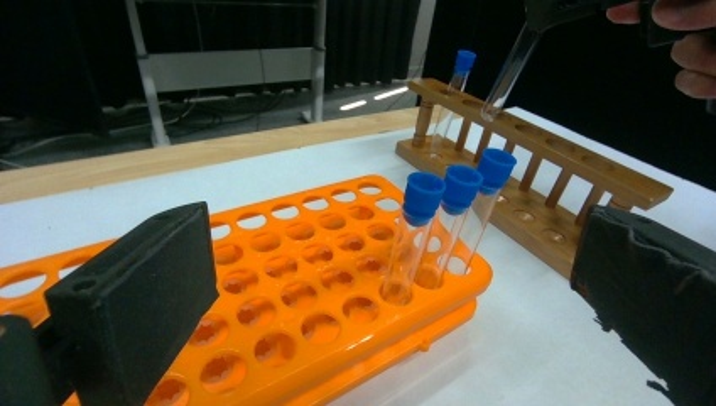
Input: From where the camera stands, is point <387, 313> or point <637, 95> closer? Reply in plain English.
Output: Point <387, 313>.
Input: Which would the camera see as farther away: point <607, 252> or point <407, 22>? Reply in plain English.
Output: It's point <407, 22>.
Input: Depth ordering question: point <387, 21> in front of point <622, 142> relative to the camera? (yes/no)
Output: No
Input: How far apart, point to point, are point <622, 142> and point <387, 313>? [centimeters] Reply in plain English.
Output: roughly 109.1cm
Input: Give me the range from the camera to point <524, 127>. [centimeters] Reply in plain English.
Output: It's 30.8cm away.
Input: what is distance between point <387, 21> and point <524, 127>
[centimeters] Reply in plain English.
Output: I get 238.0cm.
